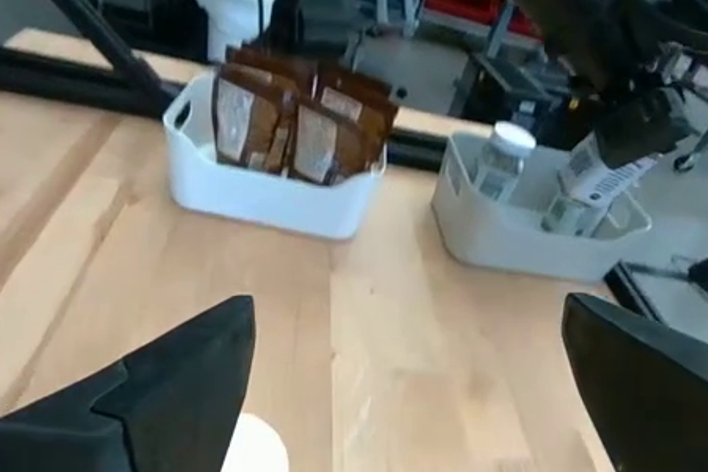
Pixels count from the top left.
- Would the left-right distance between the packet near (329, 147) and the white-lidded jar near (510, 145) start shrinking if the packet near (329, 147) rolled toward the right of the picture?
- yes
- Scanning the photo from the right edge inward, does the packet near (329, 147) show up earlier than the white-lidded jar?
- no
